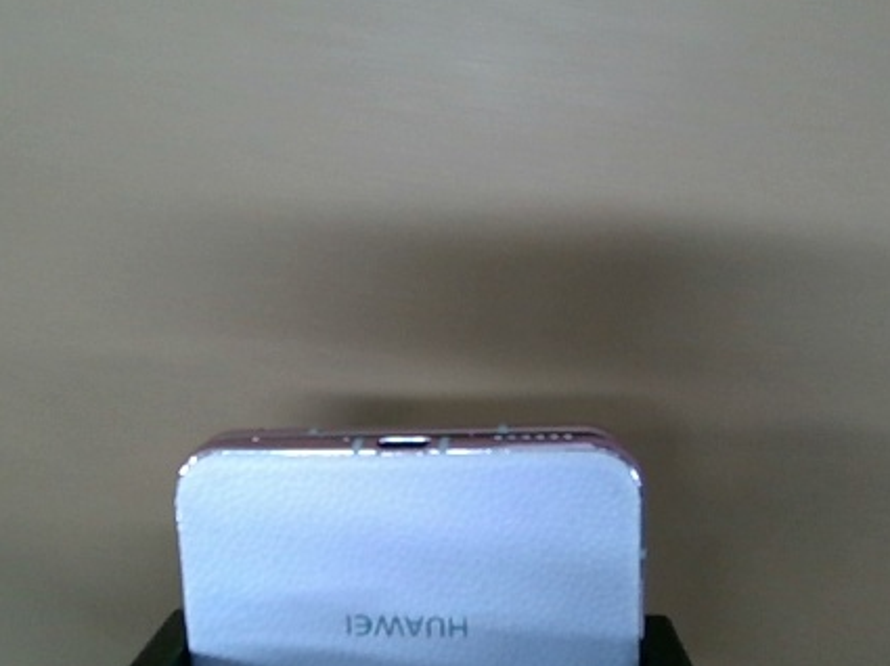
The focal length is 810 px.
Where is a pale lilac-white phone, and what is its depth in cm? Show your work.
Position in the image: (415, 602)
Endpoints: (187, 628), (639, 628)
Apparent size = 639 - 187 = 452 px
Physical size: about 7.1 cm
Distance from the camera = focal length * physical size / apparent size = 810 * 7.1 / 452 = 12.7 cm
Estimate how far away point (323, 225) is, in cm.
18.5
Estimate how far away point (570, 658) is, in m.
0.12
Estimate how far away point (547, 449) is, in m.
0.12
